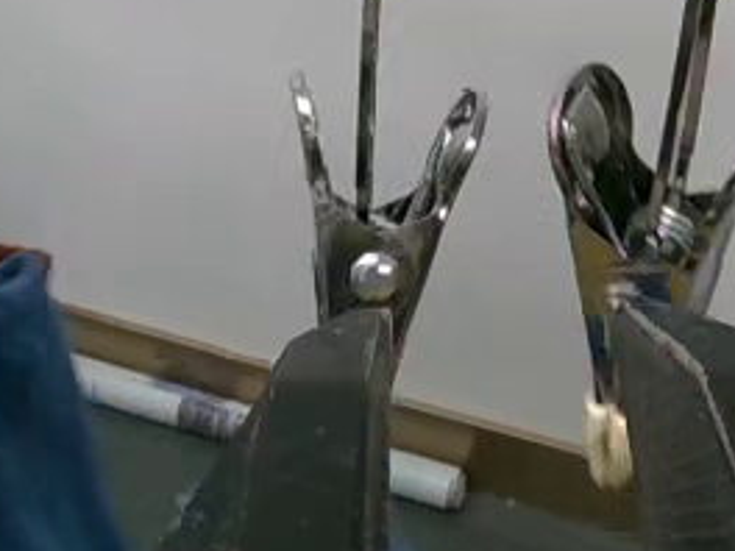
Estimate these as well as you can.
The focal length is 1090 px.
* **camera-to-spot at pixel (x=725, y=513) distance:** 0.073 m
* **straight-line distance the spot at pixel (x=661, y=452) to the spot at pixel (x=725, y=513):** 0.016 m
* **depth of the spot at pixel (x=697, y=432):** 0.080 m
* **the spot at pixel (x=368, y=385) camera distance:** 0.083 m
